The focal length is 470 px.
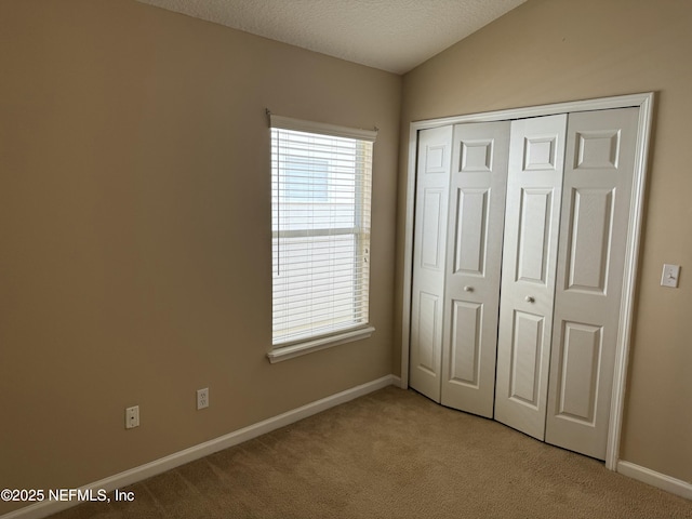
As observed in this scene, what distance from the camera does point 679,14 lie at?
219 cm

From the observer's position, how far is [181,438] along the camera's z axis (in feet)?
8.25

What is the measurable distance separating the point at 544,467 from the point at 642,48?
225 centimetres

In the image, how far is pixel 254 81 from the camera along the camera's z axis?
2.57m

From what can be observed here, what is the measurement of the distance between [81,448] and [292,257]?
145cm

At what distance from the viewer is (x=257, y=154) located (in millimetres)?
2615

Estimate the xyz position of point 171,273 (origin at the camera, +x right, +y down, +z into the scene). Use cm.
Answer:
(-89, 7, 237)

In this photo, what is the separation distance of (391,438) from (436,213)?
151cm

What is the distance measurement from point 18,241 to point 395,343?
2.56m

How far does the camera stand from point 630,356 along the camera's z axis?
246cm

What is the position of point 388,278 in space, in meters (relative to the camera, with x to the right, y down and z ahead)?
(0.32, 0.14, 3.53)

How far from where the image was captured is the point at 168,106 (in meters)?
2.27

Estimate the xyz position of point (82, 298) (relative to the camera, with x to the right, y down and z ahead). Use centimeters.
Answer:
(-119, 18, 211)

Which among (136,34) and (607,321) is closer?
(136,34)

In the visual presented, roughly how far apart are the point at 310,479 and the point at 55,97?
2.14 metres

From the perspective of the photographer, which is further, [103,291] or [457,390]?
[457,390]

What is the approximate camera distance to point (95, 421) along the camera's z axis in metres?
2.20

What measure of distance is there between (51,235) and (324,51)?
6.04 feet

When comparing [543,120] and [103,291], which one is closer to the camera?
[103,291]

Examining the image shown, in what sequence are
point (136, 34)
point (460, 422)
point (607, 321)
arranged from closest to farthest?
point (136, 34), point (607, 321), point (460, 422)

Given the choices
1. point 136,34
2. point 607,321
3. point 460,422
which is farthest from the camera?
point 460,422

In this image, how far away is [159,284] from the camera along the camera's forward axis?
233cm

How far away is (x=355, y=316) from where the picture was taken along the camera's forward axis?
3.36 meters
